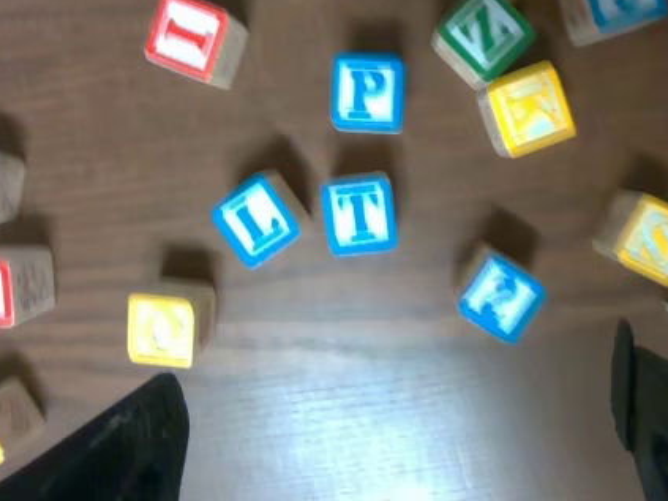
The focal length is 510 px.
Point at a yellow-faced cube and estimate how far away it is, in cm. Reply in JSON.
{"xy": [651, 234], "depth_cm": 22.4}
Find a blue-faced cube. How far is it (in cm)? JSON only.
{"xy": [360, 214], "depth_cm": 22.5}
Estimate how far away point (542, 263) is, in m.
0.257
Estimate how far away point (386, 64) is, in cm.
21.5
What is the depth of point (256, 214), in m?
0.226
